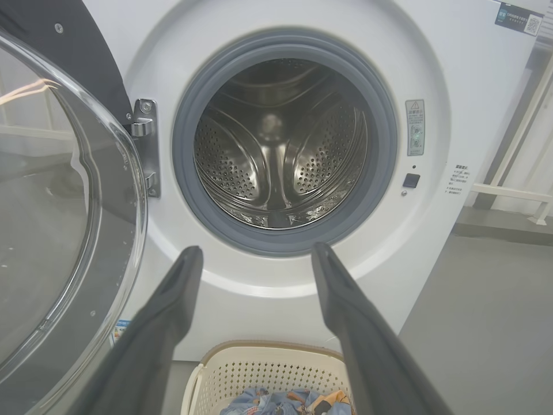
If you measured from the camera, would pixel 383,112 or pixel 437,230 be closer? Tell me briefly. Pretty sure it's pixel 383,112.
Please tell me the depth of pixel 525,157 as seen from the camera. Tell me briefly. Looks like 48.7 inches.
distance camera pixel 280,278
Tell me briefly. The camera is 20.1 inches from pixel 280,278.
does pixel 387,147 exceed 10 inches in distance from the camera Yep.
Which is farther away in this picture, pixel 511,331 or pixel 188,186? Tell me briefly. That's pixel 511,331.
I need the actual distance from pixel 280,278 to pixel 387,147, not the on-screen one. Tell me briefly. Just about 10.9 inches.
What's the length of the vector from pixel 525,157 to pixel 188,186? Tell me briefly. Best guess: 58.0 inches.
